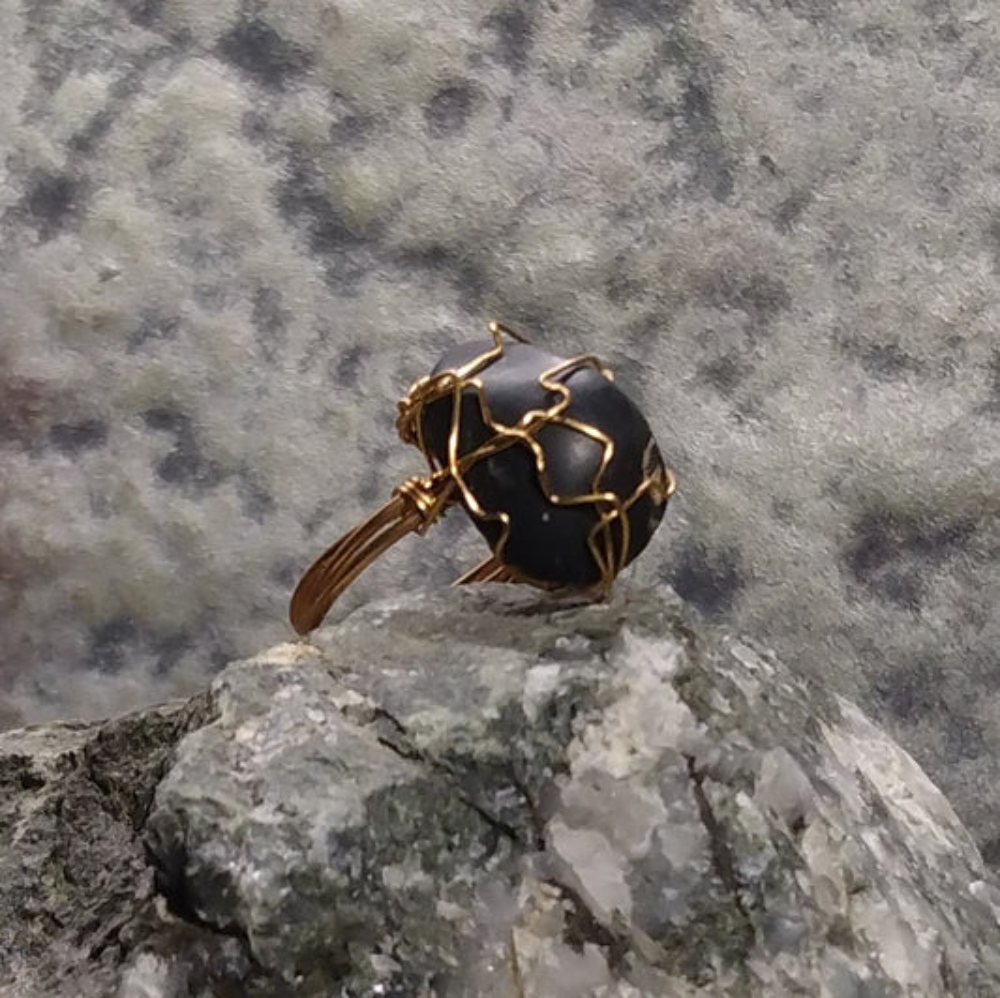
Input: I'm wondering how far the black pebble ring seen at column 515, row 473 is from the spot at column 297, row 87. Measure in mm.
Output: 67mm
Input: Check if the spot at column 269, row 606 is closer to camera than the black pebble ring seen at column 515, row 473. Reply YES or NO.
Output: NO
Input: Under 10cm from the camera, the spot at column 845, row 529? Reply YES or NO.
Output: NO
